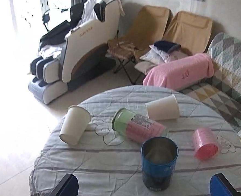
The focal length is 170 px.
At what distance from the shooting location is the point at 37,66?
175.2 cm

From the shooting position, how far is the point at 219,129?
440 mm

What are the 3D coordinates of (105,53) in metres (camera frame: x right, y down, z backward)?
(-0.203, -0.590, -2.157)

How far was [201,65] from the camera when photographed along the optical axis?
121.4 centimetres

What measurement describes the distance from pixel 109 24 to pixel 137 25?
379 millimetres

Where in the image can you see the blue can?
(159, 163)

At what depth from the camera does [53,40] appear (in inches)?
79.32

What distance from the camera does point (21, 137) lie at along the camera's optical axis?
57.20 inches

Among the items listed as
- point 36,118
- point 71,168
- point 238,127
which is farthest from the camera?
point 36,118

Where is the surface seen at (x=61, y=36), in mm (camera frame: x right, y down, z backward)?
(-800, -845, -2074)

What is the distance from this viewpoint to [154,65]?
1.54 metres

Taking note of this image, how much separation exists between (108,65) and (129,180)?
2062 mm

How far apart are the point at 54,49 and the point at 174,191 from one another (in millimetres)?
1986

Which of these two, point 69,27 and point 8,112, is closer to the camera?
point 8,112

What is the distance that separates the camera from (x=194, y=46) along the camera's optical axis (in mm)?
1486

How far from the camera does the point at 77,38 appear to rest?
5.432ft

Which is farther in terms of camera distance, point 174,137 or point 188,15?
point 188,15

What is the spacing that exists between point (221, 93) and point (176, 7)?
111.5cm

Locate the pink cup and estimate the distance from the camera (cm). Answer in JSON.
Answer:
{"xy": [205, 143], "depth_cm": 33.6}
